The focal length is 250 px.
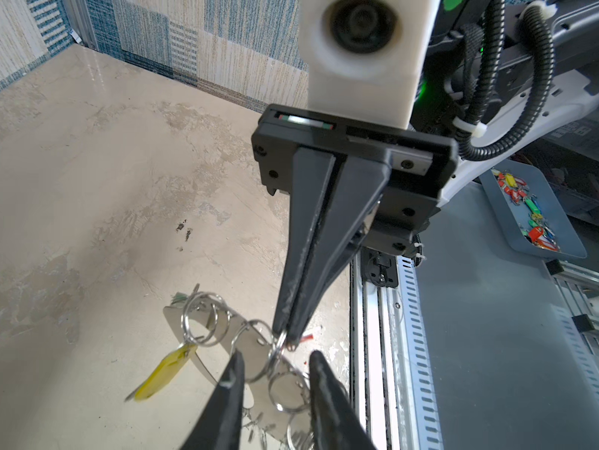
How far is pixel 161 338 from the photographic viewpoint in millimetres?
322

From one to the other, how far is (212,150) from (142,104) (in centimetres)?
18.6

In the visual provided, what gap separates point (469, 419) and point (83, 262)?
61.2 centimetres

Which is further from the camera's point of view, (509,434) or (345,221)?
(509,434)

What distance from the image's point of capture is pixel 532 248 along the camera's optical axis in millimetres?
655

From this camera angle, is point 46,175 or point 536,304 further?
point 536,304

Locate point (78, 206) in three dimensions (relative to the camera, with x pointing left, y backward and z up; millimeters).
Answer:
(348, -364, 27)

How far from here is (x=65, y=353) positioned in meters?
0.28

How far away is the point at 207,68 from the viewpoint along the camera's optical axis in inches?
24.56

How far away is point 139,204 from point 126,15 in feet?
1.56

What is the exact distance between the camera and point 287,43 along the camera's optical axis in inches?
22.28

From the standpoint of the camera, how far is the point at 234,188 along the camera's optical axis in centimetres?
48.6

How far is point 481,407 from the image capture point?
0.44 metres

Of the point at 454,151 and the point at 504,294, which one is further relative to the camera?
the point at 504,294

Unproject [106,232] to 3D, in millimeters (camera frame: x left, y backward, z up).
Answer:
(296, -360, -11)

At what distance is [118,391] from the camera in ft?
0.92

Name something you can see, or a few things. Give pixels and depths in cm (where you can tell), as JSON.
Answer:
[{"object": "grey tray", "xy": [553, 203], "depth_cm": 78.1}, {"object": "yellow tag", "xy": [164, 374]}]

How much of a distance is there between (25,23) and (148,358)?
0.66m
